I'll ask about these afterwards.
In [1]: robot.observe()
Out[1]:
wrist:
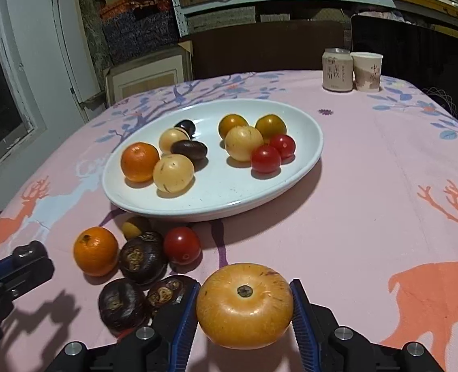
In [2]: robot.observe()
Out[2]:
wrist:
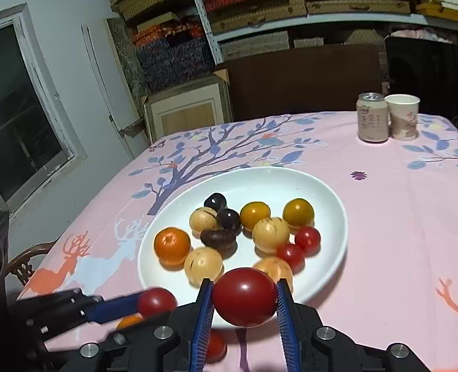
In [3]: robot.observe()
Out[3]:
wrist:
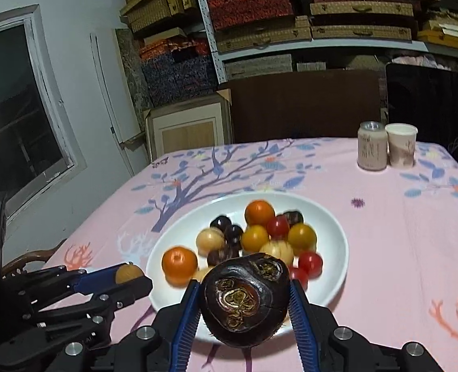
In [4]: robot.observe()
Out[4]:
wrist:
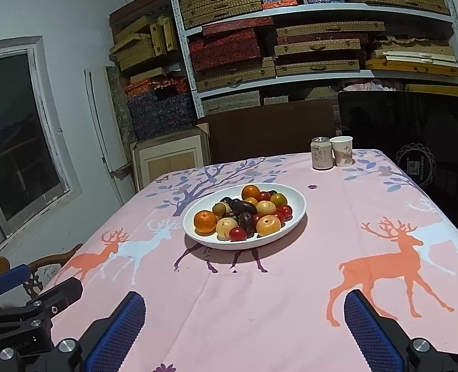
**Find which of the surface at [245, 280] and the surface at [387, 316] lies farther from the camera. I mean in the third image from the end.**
the surface at [387, 316]

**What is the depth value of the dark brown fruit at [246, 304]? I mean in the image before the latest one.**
around 10.0 cm

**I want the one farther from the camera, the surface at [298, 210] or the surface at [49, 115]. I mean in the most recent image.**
the surface at [49, 115]

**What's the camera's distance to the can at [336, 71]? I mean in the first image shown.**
around 43.6 cm

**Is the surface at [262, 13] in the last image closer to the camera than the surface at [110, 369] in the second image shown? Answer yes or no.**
no

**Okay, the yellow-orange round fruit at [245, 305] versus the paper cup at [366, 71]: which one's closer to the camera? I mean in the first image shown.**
the yellow-orange round fruit

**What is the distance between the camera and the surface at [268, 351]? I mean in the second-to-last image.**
around 20.3 cm

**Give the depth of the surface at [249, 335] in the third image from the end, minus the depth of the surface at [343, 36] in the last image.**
-107.1 cm

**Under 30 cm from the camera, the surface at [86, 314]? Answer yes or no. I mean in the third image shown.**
yes

